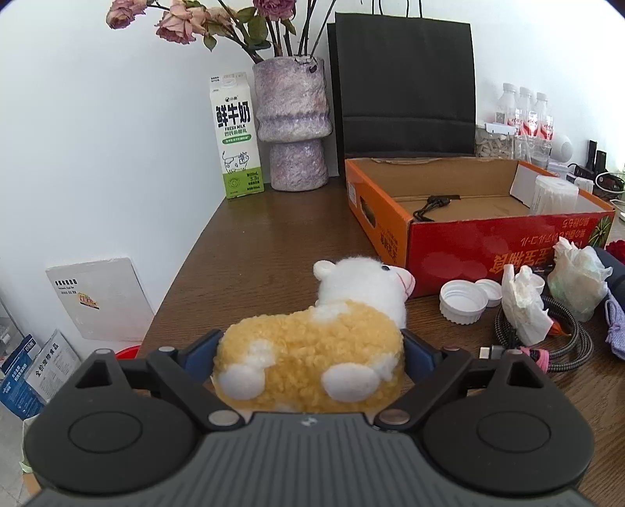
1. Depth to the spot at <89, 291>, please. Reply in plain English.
Estimated at 74.7cm.
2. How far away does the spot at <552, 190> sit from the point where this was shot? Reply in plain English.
That's 24.3cm.
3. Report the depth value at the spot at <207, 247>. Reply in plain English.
That's 36.0cm.
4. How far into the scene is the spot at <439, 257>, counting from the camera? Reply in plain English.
The spot at <439, 257> sits about 21.4cm away.
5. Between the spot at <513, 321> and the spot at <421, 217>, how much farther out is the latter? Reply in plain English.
Around 19.3cm deeper.
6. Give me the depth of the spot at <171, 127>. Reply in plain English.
I'd estimate 53.7cm.
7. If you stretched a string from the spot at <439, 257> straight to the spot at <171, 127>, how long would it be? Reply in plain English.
59.2cm
